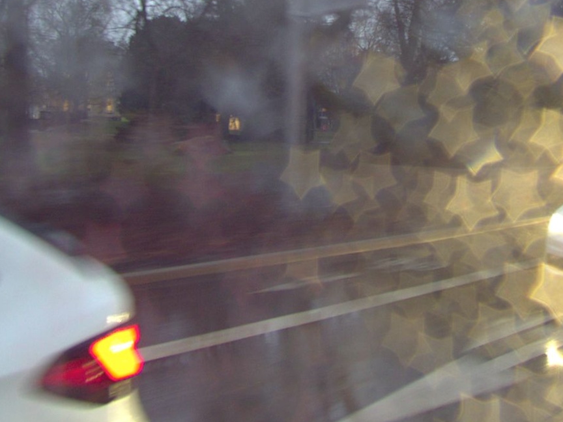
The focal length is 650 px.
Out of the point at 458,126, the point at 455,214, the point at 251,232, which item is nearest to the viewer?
the point at 251,232

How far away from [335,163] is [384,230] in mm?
4342

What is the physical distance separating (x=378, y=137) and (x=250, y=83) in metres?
25.7

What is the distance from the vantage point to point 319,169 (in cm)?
1424

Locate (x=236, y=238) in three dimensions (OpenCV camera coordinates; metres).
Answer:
(-0.59, 0.34, 8.53)

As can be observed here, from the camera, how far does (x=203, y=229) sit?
26.0ft

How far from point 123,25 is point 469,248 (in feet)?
95.2

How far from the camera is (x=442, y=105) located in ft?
45.8

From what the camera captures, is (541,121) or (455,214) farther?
(541,121)

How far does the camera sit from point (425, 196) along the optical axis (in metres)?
12.6

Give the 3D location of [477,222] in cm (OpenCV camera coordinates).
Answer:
(330, 17, 1107)

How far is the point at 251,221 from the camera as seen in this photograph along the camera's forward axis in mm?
8475

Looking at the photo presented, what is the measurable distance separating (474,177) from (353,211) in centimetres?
402

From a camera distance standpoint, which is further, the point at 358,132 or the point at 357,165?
the point at 358,132

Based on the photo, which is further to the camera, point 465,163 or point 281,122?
point 281,122

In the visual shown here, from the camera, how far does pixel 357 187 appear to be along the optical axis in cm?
1308

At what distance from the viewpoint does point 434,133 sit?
45.5ft

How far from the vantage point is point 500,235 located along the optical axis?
13.1 metres

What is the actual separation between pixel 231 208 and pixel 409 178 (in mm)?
4846

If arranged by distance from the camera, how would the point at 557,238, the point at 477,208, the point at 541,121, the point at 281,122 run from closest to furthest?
the point at 557,238 → the point at 477,208 → the point at 541,121 → the point at 281,122

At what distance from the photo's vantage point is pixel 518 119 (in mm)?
18599

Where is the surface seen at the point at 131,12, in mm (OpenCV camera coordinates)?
(-8604, -11042, 36118)

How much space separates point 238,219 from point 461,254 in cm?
560
